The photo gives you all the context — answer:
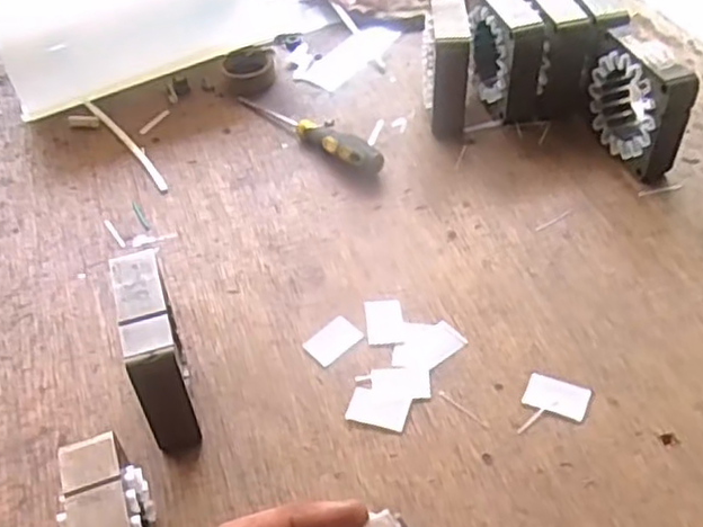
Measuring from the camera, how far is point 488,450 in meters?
0.38

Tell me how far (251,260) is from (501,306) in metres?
0.15

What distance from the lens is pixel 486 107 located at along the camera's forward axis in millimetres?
570

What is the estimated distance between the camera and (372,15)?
2.164ft

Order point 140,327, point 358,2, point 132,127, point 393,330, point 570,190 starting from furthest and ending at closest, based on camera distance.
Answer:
point 358,2
point 132,127
point 570,190
point 393,330
point 140,327

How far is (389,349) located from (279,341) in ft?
0.20

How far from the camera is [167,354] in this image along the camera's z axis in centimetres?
33.7

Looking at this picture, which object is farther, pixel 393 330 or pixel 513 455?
pixel 393 330

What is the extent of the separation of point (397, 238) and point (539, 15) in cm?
18.3

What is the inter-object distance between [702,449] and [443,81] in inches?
11.06

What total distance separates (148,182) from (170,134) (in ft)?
0.18

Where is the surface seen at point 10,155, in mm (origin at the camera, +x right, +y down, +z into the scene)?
(-253, -80, 555)

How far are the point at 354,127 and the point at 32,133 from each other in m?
0.24

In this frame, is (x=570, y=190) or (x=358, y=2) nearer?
(x=570, y=190)

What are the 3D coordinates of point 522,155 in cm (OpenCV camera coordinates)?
(11.8, -7.4, 53.5)

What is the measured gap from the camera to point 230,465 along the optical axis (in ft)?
1.24

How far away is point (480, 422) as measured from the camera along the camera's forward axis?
390mm

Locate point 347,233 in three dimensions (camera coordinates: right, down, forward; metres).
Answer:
(-0.003, -0.019, 0.486)

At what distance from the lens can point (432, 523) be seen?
354 millimetres

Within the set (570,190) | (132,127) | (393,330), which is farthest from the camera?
(132,127)

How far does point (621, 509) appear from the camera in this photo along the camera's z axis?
1.167 ft

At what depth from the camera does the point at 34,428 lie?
0.40m

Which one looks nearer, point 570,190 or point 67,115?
point 570,190
